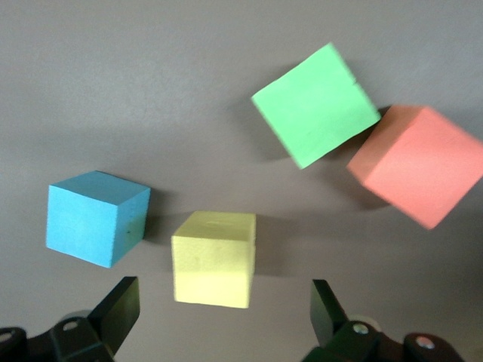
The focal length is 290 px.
Q1. Would a gripper entering from the right border of the photo reach the light-blue cube at pixel (98, 209) sooner than one entering from the left border?
A1. No.

Q2. After a 180-degree roll of the camera about its lens axis, is the light-blue cube at pixel (98, 209) pictured to the right or left of the yellow cube at pixel (213, 244)?
A2. Right.

